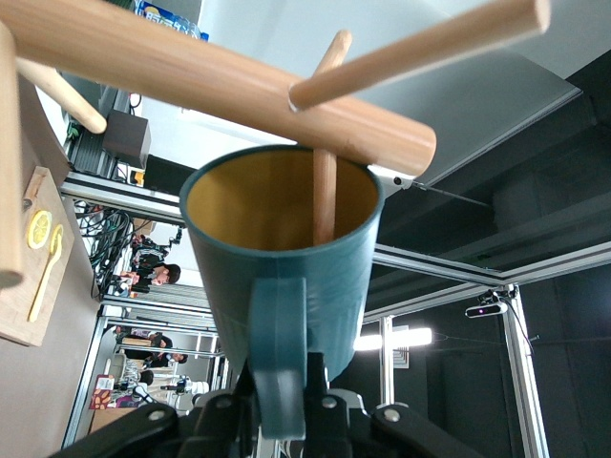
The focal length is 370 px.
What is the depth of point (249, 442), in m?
0.128
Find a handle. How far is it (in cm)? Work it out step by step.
Location: (277, 315)
Edges: (249, 358), (305, 358)
Apparent span = 305 - 249 = 56 px
True span ≈ 1.6 cm
Depth = focal length * true span / apparent span = 370 * 1.6 / 56 = 10.6 cm
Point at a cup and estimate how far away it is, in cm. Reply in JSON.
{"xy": [287, 296], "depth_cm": 11.1}
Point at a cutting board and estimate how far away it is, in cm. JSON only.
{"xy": [17, 298], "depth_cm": 55.1}
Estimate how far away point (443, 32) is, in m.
0.102
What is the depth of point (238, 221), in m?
0.170
